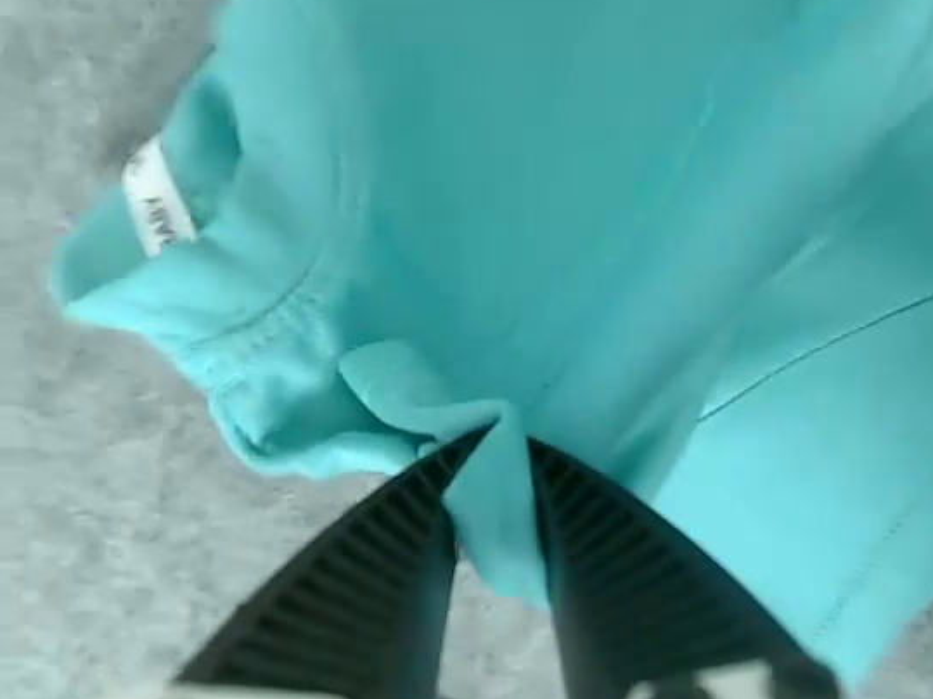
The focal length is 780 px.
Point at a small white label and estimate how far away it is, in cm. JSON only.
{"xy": [158, 194], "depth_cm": 15.4}
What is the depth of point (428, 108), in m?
0.16
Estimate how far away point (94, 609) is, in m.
0.23
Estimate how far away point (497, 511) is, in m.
0.12
